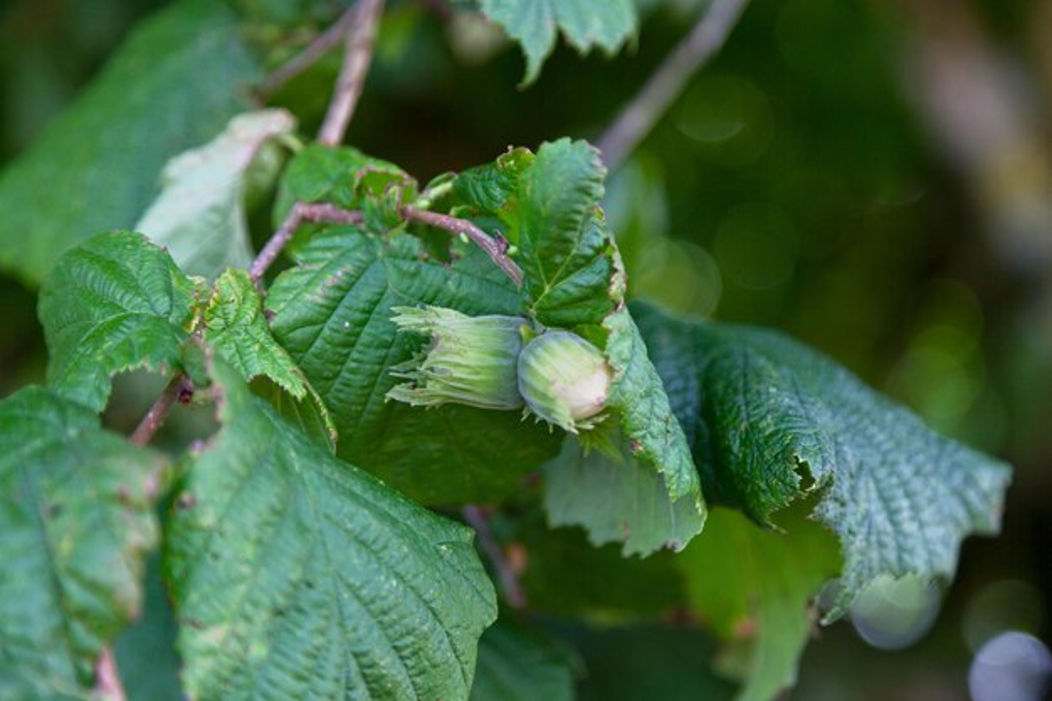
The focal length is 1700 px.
Actual length of the green leaf at 592,311, please. (in centimetres) Reply in plain English.

End to end, the green leaf at 592,311 spans about 8.4 cm.

Hey, how wide's the young nut at 459,358 in centimetres? Reply in plain English.

To grasp the young nut at 459,358, the gripper must open about 1.8 cm.

